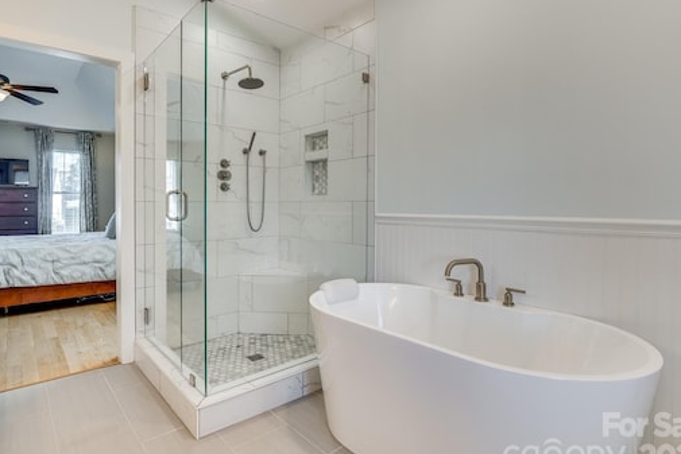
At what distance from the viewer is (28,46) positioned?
203cm

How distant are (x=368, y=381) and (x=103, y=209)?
22.5ft

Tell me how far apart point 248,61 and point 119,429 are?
8.98ft

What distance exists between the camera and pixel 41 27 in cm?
203

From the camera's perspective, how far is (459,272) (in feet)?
7.07

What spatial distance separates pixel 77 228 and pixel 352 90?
6.16 metres

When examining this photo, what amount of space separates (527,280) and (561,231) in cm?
29

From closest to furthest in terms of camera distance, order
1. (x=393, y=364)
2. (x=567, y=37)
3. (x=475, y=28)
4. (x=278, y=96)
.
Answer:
(x=393, y=364), (x=567, y=37), (x=475, y=28), (x=278, y=96)

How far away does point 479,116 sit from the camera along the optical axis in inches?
79.8

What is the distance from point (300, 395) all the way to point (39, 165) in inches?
256

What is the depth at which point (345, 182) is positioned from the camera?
9.18 ft

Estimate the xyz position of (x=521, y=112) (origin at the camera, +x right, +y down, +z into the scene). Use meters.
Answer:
(0.89, -0.58, 1.87)

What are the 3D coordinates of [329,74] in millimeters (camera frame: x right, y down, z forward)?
(-95, -1218, 2825)

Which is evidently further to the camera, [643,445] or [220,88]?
[220,88]

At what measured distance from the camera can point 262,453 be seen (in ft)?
5.52

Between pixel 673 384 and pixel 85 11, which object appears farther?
pixel 85 11

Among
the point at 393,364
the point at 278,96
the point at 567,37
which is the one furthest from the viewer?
the point at 278,96

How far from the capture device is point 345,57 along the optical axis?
2.71m

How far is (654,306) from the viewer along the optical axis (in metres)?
1.56

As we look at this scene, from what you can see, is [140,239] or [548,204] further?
[140,239]

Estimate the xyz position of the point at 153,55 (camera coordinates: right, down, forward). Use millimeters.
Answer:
(-1359, -1240, 2447)

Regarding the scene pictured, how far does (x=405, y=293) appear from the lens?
2219 millimetres

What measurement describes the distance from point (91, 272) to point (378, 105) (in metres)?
3.49
